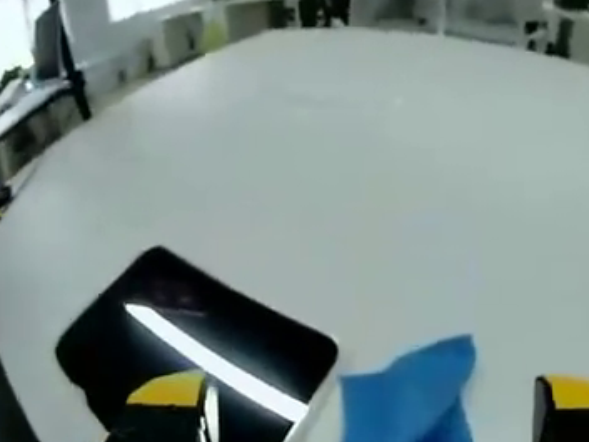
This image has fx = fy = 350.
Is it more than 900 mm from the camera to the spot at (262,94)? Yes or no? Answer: no
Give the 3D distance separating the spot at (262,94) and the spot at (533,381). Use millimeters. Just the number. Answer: 619
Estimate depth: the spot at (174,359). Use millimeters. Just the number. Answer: 240
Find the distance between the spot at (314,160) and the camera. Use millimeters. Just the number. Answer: 419
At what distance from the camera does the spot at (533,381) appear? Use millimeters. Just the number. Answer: 175
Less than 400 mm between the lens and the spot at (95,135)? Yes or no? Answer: no
